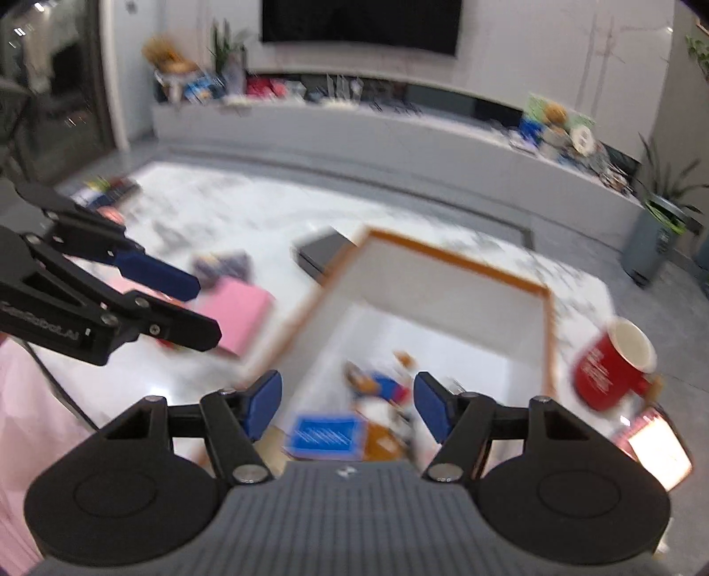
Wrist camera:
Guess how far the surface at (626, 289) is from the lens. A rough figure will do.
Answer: 1.2 meters
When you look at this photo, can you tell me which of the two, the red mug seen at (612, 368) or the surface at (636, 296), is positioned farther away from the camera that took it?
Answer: the surface at (636, 296)
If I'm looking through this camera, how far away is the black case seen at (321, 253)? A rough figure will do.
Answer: 0.5 meters
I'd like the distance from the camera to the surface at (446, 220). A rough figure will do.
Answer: 1.4 meters
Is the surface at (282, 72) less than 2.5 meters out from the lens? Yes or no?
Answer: yes
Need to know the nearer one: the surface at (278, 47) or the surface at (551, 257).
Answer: the surface at (551, 257)
